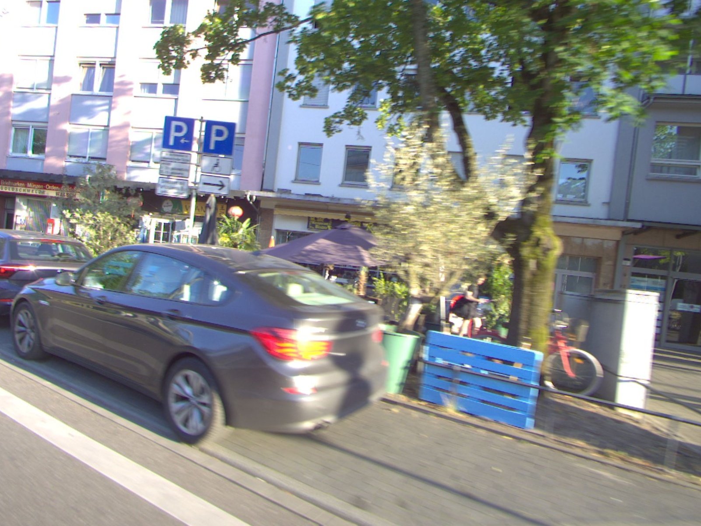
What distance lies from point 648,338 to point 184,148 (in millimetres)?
7741

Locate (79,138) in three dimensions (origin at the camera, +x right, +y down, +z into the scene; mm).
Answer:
(-12298, -5427, 19235)

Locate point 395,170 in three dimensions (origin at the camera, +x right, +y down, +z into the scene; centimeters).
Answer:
(51, -102, 499)

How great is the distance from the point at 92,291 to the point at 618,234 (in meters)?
16.0

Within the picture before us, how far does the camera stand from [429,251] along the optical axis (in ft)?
17.4

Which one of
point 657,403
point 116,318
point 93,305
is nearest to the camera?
point 116,318

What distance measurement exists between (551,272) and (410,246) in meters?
2.05

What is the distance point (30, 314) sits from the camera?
4.83 metres

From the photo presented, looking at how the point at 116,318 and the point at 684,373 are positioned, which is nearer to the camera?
the point at 116,318

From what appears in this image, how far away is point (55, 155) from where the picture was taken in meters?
19.2

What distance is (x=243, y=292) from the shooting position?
343 centimetres

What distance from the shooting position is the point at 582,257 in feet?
51.8

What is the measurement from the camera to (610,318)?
20.7 ft

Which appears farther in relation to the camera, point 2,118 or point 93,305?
point 2,118

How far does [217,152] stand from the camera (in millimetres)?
7768

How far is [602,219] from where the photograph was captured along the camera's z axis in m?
15.4

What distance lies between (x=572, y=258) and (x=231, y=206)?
43.2 ft

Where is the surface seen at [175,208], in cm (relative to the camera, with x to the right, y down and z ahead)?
(-747, -221, 1815)

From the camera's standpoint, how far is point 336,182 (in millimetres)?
17084

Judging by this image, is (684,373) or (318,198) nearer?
(684,373)

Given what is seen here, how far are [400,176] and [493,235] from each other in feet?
5.74

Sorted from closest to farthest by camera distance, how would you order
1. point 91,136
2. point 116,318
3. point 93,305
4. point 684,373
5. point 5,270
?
point 116,318
point 93,305
point 5,270
point 684,373
point 91,136

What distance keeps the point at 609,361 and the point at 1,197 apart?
998 inches
